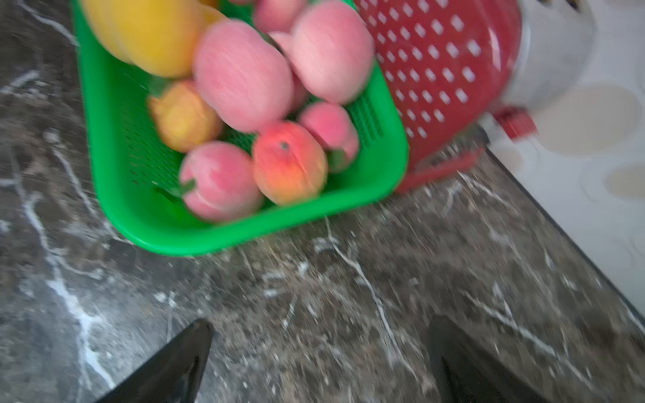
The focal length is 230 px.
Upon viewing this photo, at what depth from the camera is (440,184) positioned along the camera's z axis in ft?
1.173

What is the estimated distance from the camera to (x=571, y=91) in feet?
1.052

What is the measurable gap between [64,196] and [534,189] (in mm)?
691

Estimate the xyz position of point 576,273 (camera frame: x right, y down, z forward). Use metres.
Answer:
(0.431, 0.117, 0.380)

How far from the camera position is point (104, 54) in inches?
7.30

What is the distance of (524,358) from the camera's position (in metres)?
0.315

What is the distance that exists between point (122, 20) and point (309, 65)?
139 millimetres

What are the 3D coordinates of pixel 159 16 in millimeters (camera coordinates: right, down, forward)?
(-120, -127, 167)

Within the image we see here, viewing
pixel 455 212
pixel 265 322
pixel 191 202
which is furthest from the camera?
pixel 455 212

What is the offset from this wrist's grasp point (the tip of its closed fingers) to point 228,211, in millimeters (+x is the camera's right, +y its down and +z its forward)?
(-87, -41, 116)

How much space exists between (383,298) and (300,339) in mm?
112

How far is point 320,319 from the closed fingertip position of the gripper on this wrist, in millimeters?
185

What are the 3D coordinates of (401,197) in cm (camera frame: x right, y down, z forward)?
(11.9, -0.3, 33.3)

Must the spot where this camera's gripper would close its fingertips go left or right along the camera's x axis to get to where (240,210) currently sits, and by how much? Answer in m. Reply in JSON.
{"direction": "left", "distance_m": 0.078}

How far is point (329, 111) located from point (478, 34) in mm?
134

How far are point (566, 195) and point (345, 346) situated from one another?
1.488 ft

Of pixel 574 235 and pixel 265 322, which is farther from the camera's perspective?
pixel 574 235

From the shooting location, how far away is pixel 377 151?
0.249 meters

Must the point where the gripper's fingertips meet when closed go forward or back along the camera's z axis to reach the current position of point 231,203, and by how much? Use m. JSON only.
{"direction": "forward", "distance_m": 0.113}

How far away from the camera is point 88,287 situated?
0.717 feet

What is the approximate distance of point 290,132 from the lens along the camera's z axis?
0.647 feet

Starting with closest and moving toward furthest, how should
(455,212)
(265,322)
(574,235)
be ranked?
1. (265,322)
2. (455,212)
3. (574,235)

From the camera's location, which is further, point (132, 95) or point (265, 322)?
point (265, 322)

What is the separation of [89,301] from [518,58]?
41.8 centimetres

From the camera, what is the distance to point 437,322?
9.0 centimetres

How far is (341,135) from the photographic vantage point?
24.4 centimetres

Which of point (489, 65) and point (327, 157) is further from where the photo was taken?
point (327, 157)
